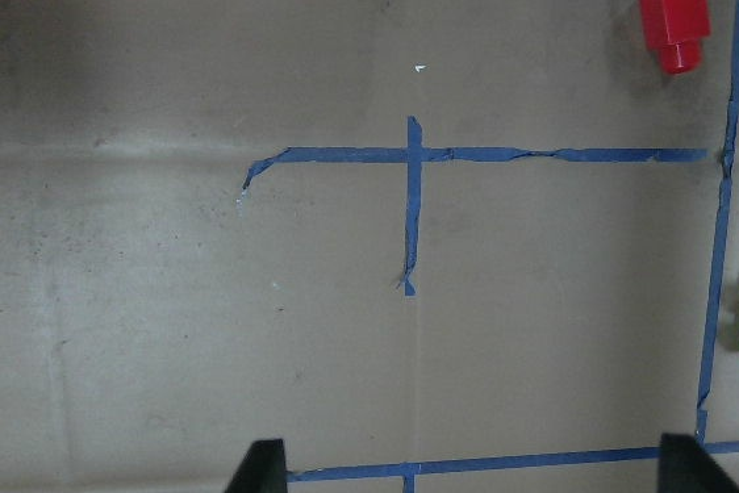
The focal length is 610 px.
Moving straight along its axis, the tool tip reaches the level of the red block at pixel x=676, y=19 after 26.1 cm.
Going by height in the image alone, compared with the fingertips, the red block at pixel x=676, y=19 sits higher.
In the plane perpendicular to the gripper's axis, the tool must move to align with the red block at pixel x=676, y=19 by 15.3 cm right and 16.8 cm up.
